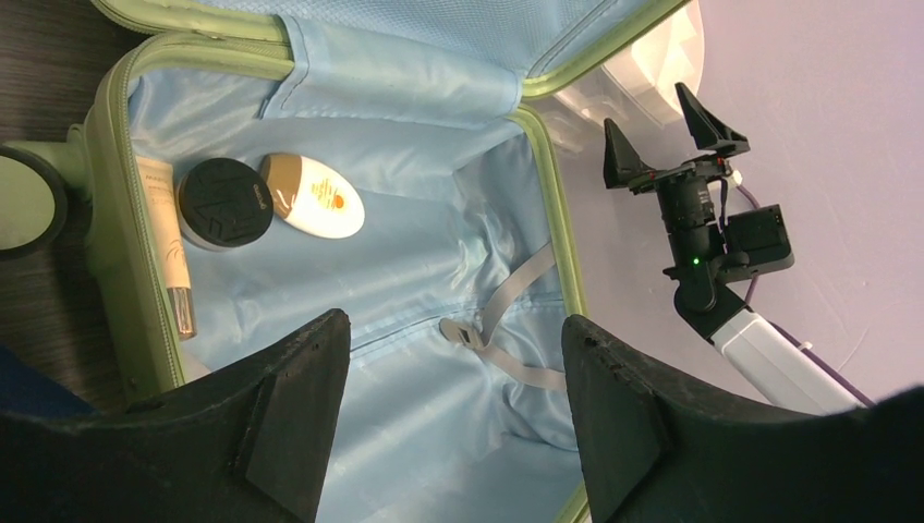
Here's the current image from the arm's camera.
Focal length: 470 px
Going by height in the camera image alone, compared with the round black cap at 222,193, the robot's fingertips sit lower.
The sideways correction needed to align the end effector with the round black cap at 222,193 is 16.3cm to the left.
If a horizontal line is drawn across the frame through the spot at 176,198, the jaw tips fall below it.
